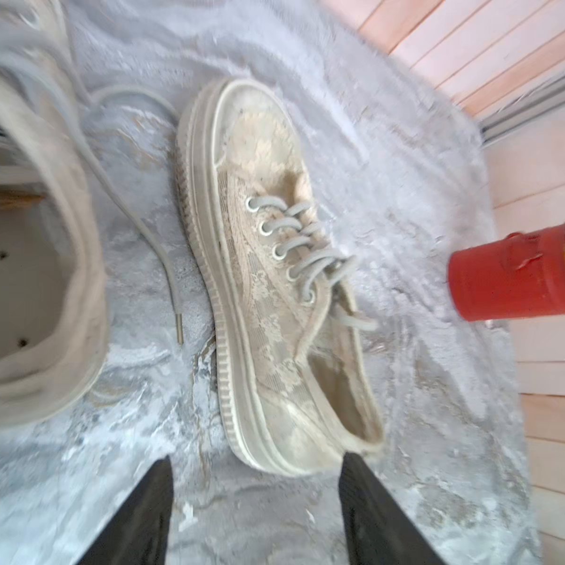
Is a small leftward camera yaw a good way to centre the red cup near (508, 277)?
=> no
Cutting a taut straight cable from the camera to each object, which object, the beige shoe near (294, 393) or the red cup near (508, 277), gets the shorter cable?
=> the beige shoe
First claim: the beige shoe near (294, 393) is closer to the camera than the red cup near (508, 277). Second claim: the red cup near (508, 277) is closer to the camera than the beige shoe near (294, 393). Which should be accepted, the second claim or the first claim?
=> the first claim
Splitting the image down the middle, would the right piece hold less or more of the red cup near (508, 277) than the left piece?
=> more
